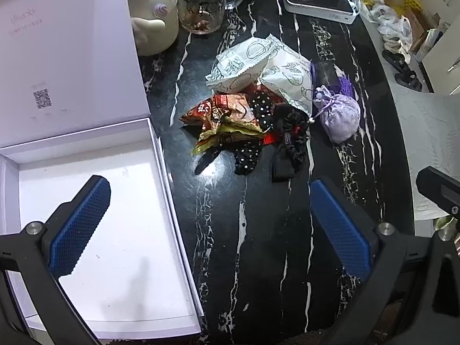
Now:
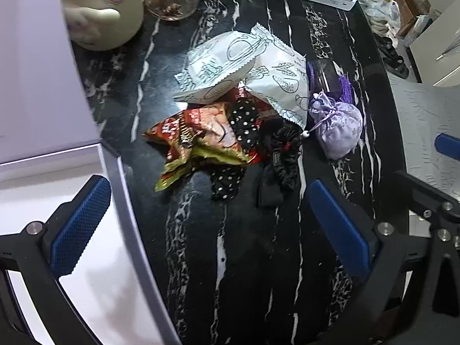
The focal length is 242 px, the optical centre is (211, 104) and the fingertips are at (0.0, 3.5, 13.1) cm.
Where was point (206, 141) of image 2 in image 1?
[231, 118]
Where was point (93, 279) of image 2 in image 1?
[127, 244]
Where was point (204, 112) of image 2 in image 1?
[230, 97]
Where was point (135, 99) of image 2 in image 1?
[173, 94]
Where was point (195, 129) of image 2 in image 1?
[223, 109]
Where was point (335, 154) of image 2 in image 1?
[337, 138]
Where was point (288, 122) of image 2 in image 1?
[296, 109]
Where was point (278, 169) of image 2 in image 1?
[289, 146]
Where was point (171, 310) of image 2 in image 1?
[196, 273]
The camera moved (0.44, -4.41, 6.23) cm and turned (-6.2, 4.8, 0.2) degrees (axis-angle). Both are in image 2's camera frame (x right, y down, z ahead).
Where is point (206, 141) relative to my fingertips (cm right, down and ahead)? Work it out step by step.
Same point in image 1: (231, 118)
Lens distortion: small
Without the rotation = (231, 118) rotated by (6.2, -4.8, -0.2) degrees = (211, 92)
Shift in y = 92 - 141 = -49 px
Pixels from centre = 92 - 104 = -12 px
Depth = (focal length * move down - pixels from centre * move ahead) / shift = (242 * (-4.41) - (-12) * 6.23) / (-49) = (-1067.22 - (-74.76)) / (-49) = -992.46 / (-49) = 20.3 cm
Right of the camera = (x - centre x) * depth / focal length = (206 - 211) * 20.3 / 242 = -0.4 cm
Down from the camera = (y - centre y) * depth / focal length = (141 - 104) * 20.3 / 242 = 3.1 cm
Offset = (right, down, depth) - fingertips = (-0.4, 3.1, 20.3) - (0.0, 3.5, 13.1) = (-0.4, -0.4, 7.2) cm
Between the fingers? no
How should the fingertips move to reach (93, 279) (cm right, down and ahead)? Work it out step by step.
Same point in image 1: (127, 244)
Lens distortion: too large to triangulate
Depth ≈ 17.4 cm
Right of the camera ≈ -11.9 cm
Down from the camera ≈ 17.6 cm
Offset = (right, down, depth) - fingertips = (-11.9, 17.6, 17.4) - (0.0, 3.5, 13.1) = (-11.9, 14.1, 4.3) cm
Between the fingers? no
